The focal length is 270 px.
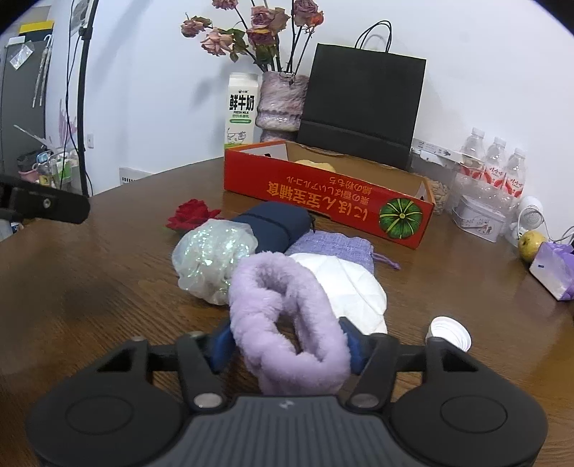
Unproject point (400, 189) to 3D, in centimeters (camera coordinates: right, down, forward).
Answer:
(24.2, -14.9, 52.4)

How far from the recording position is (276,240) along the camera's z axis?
26.2 centimetres

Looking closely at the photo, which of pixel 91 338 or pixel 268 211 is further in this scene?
pixel 268 211

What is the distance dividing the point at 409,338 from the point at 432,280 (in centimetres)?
11.7

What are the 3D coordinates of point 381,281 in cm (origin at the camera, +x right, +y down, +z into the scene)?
(10.0, 2.4, 27.1)

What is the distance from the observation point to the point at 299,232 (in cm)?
29.8

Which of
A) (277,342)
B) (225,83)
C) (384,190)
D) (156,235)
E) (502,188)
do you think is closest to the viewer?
(277,342)

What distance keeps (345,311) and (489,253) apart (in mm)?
393

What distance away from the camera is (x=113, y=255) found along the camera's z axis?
24.3 cm

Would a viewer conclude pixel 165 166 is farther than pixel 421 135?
Yes

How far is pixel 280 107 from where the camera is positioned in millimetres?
554

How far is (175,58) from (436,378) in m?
1.127

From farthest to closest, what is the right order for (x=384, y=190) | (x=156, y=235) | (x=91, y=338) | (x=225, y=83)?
(x=225, y=83), (x=384, y=190), (x=156, y=235), (x=91, y=338)

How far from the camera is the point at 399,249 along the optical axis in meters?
0.344

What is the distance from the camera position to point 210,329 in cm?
18.6

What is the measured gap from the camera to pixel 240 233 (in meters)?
0.185

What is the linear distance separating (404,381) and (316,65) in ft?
2.038

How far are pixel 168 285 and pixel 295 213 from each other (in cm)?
16.6

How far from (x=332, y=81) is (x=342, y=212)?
352mm

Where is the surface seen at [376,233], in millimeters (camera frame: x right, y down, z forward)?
(125, -37, 364)

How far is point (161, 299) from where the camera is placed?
20.3cm

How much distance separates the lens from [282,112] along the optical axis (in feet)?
1.839

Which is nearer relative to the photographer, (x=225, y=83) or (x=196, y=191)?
(x=196, y=191)
